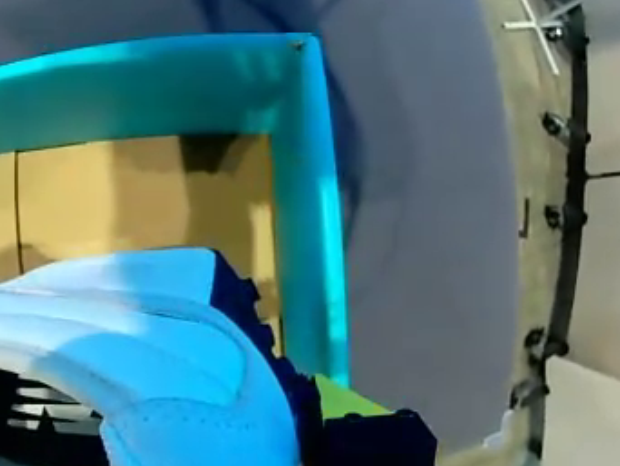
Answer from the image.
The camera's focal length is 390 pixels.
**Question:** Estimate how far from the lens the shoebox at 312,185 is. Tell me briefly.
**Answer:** The shoebox at 312,185 appears at a camera distance of 16.7 cm.

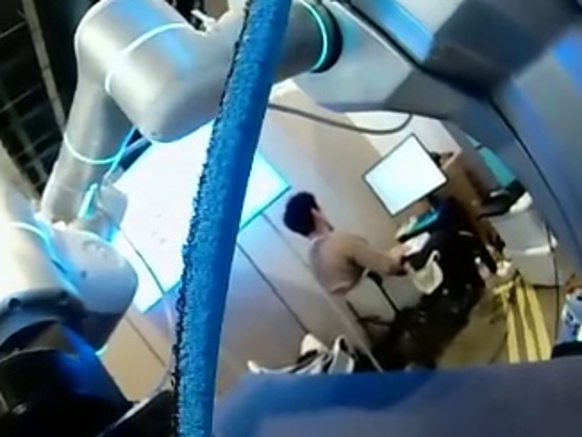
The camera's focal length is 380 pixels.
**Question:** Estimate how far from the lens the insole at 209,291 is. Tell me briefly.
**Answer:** The insole at 209,291 appears at a camera distance of 6.2 cm.

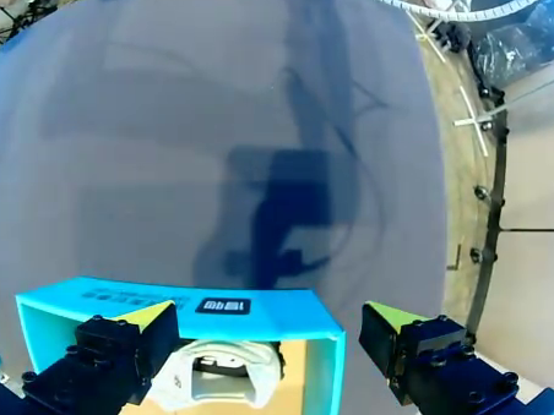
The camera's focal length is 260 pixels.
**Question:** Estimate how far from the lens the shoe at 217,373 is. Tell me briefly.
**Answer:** The shoe at 217,373 appears at a camera distance of 27.5 cm.

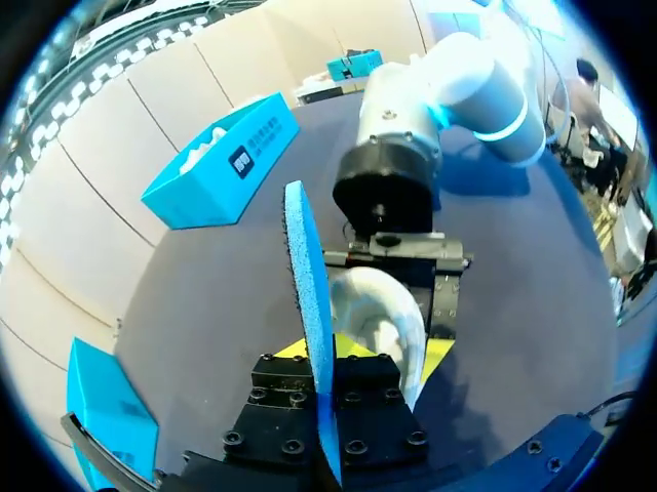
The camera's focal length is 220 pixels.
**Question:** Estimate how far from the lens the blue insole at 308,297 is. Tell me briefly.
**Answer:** The blue insole at 308,297 appears at a camera distance of 7.5 cm.

